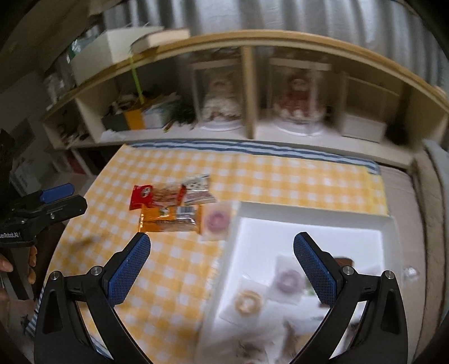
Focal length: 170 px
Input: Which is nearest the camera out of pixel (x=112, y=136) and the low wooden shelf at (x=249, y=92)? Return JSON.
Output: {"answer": "low wooden shelf at (x=249, y=92)"}
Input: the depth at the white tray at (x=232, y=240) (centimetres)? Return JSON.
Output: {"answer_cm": 25.4}
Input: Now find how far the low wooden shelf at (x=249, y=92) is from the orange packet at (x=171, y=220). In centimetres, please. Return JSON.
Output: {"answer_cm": 31.4}
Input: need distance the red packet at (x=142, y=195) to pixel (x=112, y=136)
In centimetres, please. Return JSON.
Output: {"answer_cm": 46.2}
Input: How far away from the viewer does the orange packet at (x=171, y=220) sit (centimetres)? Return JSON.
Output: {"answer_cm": 28.9}
